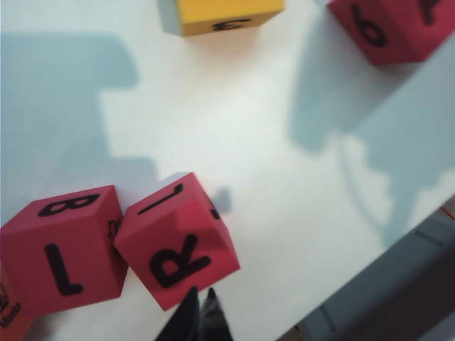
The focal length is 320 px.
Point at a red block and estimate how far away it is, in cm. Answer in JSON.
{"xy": [173, 239], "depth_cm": 17.6}
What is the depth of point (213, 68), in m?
0.207
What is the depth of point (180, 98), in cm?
20.8
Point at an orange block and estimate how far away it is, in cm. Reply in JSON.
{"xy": [15, 323], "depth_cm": 17.9}
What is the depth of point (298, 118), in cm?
22.4
